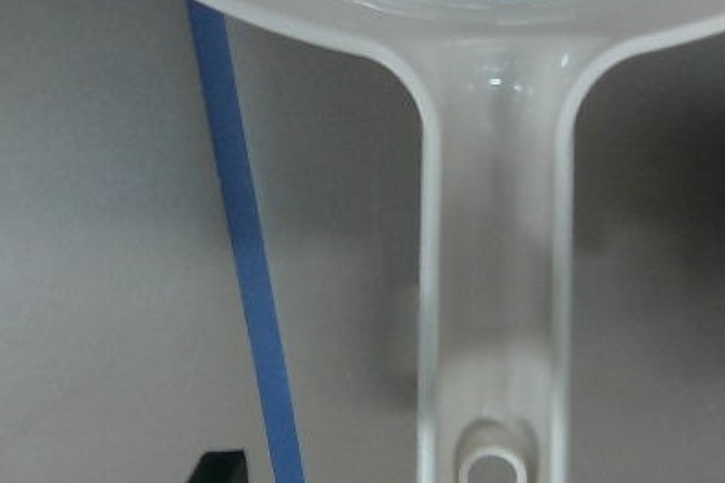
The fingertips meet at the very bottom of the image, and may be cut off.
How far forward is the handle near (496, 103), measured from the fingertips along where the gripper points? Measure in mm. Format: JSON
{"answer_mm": 31}

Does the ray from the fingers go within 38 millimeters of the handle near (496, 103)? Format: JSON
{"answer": false}

